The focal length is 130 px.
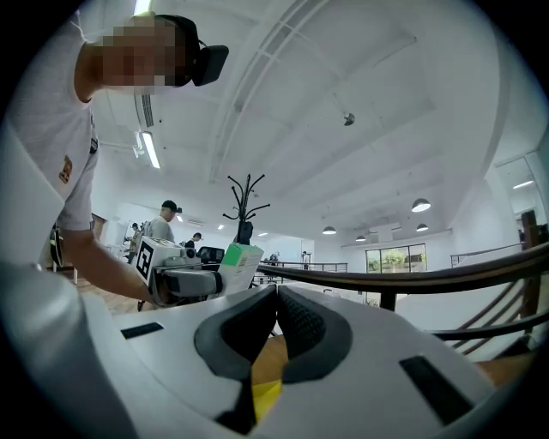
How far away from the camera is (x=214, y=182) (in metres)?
4.675

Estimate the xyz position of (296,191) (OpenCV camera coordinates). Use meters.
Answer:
(0.945, -1.274, 5.554)

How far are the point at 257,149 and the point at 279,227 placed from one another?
3.976m

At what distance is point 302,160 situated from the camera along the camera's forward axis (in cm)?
388.2

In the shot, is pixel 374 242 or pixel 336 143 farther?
pixel 374 242

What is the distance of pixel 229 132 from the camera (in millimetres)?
2782

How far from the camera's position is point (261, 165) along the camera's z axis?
421.6 cm

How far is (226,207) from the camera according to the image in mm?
5641

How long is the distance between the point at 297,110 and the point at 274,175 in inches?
96.96

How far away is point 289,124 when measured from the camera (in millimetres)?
2750

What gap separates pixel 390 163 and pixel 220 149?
536.2 centimetres

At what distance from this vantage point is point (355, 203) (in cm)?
571.1

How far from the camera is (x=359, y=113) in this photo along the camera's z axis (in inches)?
84.33

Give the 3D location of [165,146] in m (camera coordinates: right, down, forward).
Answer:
(-3.389, -2.328, 3.005)

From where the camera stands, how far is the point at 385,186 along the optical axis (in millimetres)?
4221

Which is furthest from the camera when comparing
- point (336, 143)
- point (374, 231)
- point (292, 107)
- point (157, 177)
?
point (374, 231)

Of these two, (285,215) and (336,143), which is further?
(285,215)

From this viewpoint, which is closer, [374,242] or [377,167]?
[377,167]

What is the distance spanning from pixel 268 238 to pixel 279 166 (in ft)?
13.162

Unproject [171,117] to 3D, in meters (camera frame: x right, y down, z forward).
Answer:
(-2.599, -2.606, 2.238)

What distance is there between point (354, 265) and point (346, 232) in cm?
222.4

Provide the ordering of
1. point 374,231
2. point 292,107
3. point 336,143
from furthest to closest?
point 374,231
point 336,143
point 292,107

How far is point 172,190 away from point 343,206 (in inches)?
311.39
